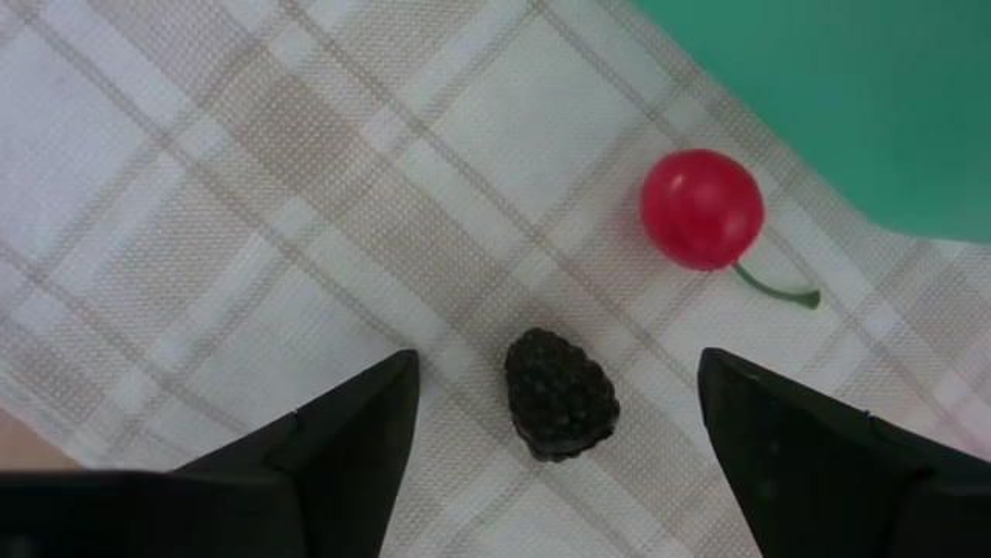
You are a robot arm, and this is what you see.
fingertip distance (the dark bumpy blackberry): 1.1 centimeters
